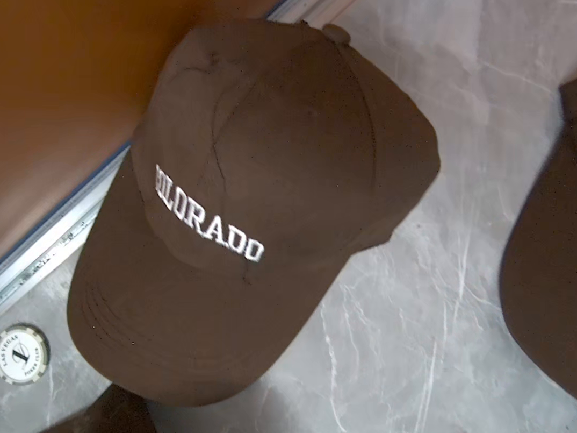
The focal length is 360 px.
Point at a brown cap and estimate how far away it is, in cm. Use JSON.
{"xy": [280, 164], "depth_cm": 16.6}
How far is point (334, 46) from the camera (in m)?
0.180
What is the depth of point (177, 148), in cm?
17.8
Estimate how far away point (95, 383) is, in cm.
25.5
